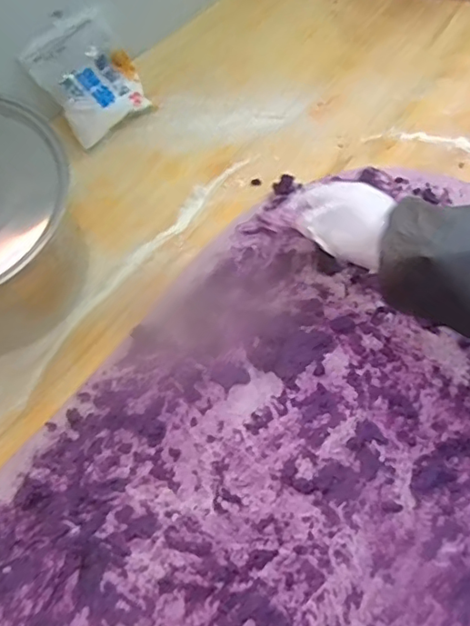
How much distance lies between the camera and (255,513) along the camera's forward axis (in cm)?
48.1

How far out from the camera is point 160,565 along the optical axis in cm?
45.7

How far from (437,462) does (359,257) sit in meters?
0.20

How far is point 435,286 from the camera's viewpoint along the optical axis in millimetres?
422

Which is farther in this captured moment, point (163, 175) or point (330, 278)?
point (163, 175)

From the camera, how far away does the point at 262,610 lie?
44.5cm

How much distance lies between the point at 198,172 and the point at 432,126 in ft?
0.97

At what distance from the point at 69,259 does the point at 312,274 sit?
24.9 centimetres

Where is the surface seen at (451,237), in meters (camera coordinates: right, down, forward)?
(0.160, -0.055, 0.408)

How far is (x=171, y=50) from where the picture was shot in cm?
77.8

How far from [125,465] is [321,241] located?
269 mm

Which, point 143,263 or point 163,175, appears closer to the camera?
point 143,263

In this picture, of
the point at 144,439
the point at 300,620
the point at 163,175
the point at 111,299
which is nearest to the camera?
the point at 300,620

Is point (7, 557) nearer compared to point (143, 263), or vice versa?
point (7, 557)

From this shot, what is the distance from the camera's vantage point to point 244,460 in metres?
0.50

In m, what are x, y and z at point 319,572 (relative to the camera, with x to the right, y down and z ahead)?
(0.072, 0.222, 0.457)

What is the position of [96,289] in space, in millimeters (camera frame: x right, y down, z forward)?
(-149, -25, 587)

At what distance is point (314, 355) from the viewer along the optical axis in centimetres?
54.4

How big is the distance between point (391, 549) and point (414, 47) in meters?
0.66

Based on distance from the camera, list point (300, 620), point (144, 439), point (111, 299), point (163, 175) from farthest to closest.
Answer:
point (163, 175)
point (111, 299)
point (144, 439)
point (300, 620)

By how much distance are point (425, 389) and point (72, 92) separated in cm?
51.5

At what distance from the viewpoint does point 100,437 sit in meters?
0.51

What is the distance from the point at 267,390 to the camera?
530 mm
